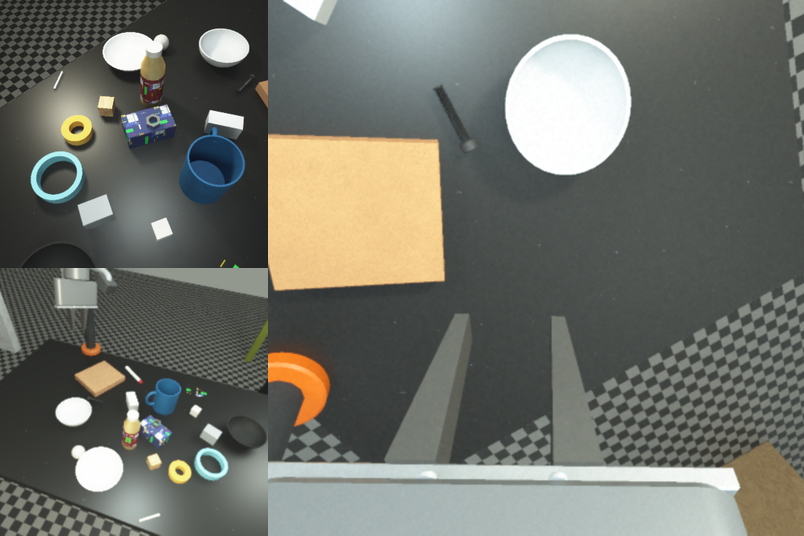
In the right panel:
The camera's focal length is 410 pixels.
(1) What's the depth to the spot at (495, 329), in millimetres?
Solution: 499
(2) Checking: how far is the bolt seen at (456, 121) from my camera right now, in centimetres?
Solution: 37.7
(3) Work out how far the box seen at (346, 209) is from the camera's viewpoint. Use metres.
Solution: 0.378
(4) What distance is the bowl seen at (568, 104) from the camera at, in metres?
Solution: 0.401
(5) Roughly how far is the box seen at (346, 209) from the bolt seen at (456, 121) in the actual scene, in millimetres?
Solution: 127
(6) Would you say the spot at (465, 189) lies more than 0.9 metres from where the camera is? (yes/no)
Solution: No
